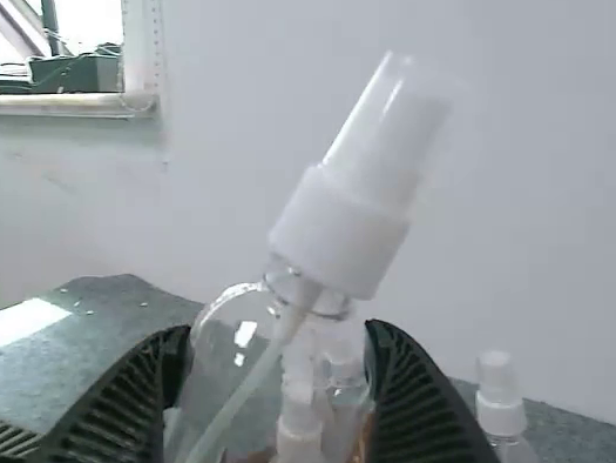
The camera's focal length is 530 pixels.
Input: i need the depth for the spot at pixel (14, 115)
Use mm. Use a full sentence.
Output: In this image, the depth of the spot at pixel (14, 115) is roughly 1017 millimeters.
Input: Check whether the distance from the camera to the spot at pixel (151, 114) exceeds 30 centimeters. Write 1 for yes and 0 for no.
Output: 1
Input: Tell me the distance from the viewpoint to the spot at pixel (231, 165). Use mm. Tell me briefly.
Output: The depth of the spot at pixel (231, 165) is 736 millimeters.
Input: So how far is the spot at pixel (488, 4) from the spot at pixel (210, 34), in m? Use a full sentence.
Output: As the crow flies, the spot at pixel (488, 4) to the spot at pixel (210, 34) is 0.369 meters.
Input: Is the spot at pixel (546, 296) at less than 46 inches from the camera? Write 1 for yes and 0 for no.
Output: 1
